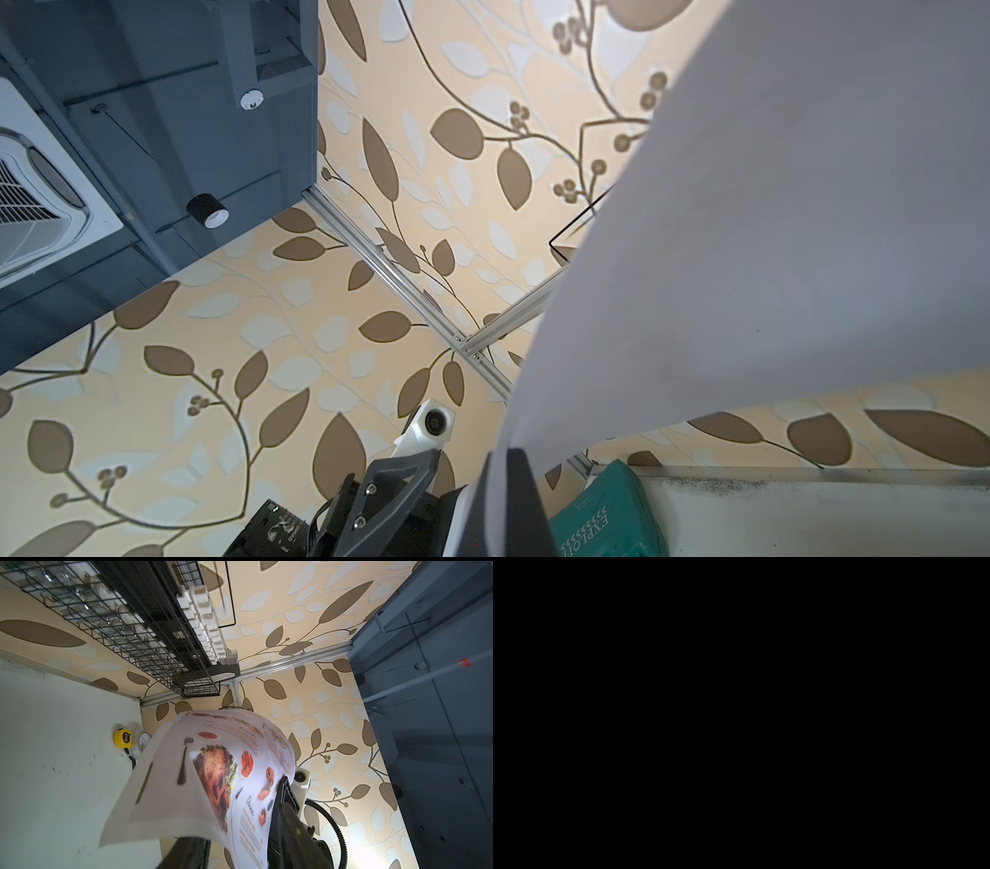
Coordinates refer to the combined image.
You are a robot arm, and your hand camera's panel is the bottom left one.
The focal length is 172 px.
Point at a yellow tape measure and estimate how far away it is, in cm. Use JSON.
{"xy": [122, 738], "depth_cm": 56.4}
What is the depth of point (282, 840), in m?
0.085
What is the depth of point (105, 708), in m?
0.552
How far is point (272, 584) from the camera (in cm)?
37.4
